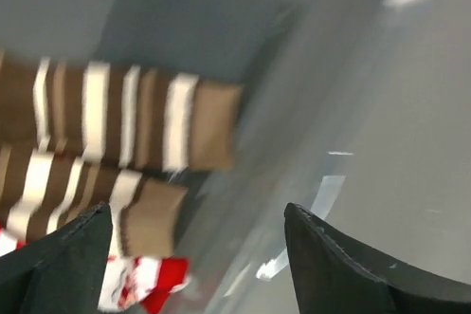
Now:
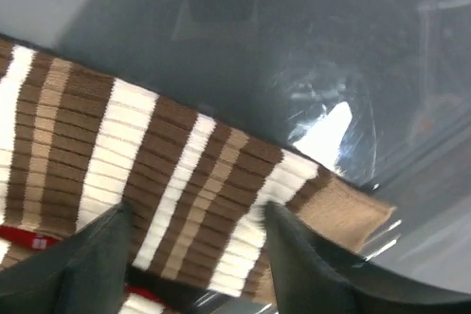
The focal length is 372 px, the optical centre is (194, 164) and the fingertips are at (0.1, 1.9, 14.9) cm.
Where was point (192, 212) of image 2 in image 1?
[143, 125]
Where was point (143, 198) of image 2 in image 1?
[116, 124]
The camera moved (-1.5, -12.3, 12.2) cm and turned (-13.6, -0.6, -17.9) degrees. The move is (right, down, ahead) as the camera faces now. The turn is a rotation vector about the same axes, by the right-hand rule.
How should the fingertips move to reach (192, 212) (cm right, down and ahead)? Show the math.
Match in image 1: (143, 125)
Lens distortion: small
With the camera's turn undone = (143, 125) rotated by (13.6, 0.6, 17.9) degrees = (174, 19)
Parallax in y = 19 - 212 = -193 px
Pixels from centre = 19 - 164 = -145 px
Depth = (focal length * move down - pixels from centre * move ahead) / parallax = (372 * (-12.3) - (-145) * 12.2) / (-193) = (-4575.6 - (-1769)) / (-193) = -2806.6 / (-193) = 14.5 cm
Right of the camera = (x - centre x) * depth / focal length = (192 - 194) * 14.5 / 372 = -0.1 cm
Down from the camera = (y - centre y) * depth / focal length = (212 - 164) * 14.5 / 372 = 1.9 cm
Offset = (right, down, depth) - fingertips = (-0.1, 1.9, 14.5) - (0.1, 1.9, 14.9) = (-0.2, 0.0, -0.4) cm
Would closing now pinch that exact spot? yes
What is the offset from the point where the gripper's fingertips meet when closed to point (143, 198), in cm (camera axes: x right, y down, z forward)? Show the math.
Match in image 1: (116, 124)
Lens distortion: small
With the camera's turn undone = (116, 124) rotated by (13.6, 0.6, 17.9) degrees = (147, 9)
Parallax in y = 9 - 198 = -189 px
Pixels from centre = 9 - 164 = -155 px
Depth = (focal length * move down - pixels from centre * move ahead) / parallax = (372 * (-12.3) - (-155) * 12.2) / (-189) = (-4575.6 - (-1891)) / (-189) = -2684.6 / (-189) = 14.2 cm
Right of the camera = (x - centre x) * depth / focal length = (143 - 194) * 14.2 / 372 = -1.9 cm
Down from the camera = (y - centre y) * depth / focal length = (198 - 164) * 14.2 / 372 = 1.3 cm
Offset = (right, down, depth) - fingertips = (-1.9, 1.3, 14.2) - (0.1, 1.9, 14.9) = (-2.0, -0.6, -0.7) cm
Would closing now pinch that exact spot? maybe
